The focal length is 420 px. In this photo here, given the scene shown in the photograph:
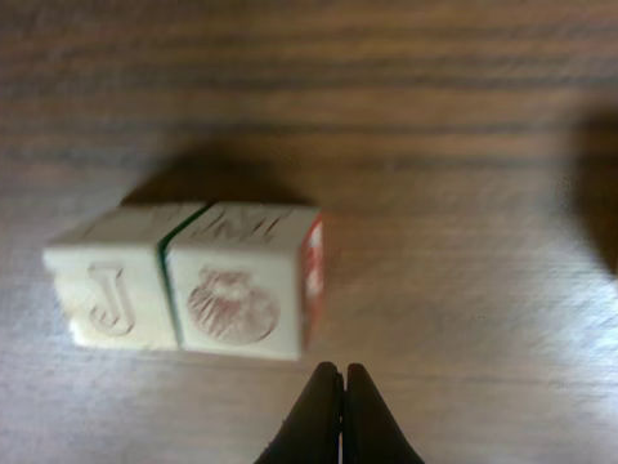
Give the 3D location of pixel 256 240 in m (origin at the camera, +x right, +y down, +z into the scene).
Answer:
(-0.012, 0.002, 0.097)

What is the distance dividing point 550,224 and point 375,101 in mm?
57

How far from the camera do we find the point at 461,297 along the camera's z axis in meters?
0.119

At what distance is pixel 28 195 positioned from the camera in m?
0.135

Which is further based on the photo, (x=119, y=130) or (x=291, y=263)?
(x=119, y=130)

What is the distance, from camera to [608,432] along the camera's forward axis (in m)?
0.127

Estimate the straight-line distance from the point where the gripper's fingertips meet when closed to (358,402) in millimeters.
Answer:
24

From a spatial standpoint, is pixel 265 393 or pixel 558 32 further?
pixel 265 393

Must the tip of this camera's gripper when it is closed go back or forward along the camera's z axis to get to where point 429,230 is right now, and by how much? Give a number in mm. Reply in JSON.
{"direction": "forward", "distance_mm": 19}

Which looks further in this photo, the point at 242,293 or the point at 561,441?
the point at 561,441

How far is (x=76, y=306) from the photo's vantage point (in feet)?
0.354

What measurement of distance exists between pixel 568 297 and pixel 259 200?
0.092 metres

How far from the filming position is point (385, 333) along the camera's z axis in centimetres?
12.9

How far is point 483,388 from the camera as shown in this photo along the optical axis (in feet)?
0.424

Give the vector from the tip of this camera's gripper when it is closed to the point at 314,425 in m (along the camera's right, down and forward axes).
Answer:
(-0.006, -0.004, -0.030)

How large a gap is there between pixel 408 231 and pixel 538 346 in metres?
0.054

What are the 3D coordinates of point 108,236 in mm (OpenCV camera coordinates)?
(-49, 1, 105)

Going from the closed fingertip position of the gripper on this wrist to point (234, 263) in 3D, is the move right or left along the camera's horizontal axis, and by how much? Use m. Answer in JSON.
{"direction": "left", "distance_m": 0.023}

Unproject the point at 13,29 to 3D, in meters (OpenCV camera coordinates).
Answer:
(-0.078, -0.054, 0.116)

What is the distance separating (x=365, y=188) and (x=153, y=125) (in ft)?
0.200

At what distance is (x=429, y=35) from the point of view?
0.313ft

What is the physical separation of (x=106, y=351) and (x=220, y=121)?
9.7 cm

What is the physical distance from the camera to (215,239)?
0.099 m

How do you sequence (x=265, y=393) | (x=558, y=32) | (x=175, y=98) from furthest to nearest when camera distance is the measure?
(x=265, y=393)
(x=175, y=98)
(x=558, y=32)

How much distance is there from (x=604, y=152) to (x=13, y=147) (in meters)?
0.164

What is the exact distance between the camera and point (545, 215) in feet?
0.345

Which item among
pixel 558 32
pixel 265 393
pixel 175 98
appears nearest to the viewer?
pixel 558 32
